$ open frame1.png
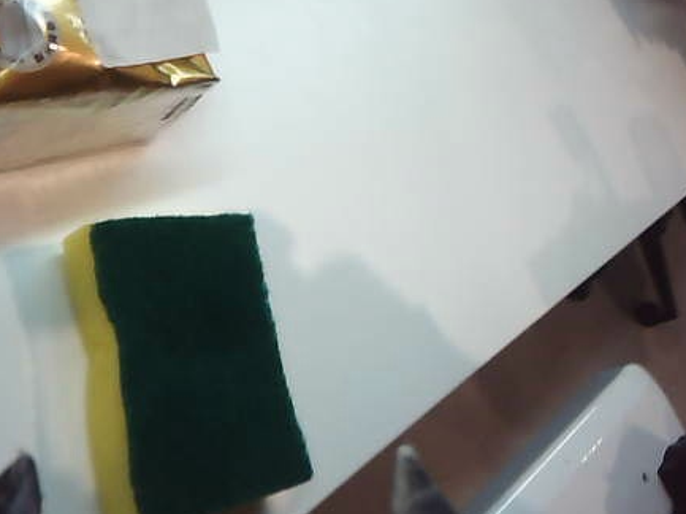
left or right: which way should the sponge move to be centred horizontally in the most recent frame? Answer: right
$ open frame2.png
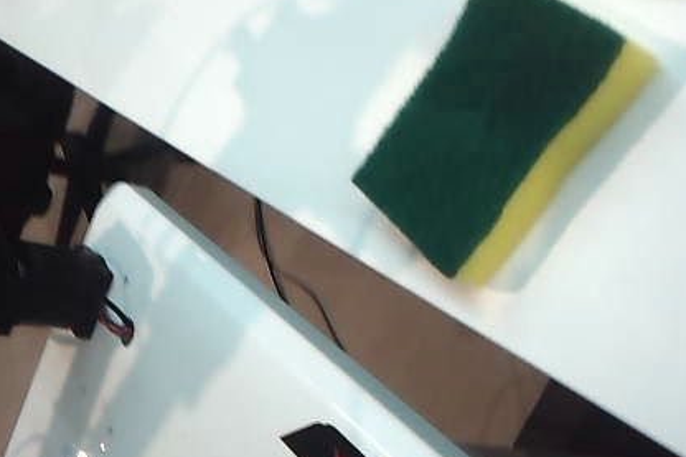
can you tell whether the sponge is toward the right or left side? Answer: right
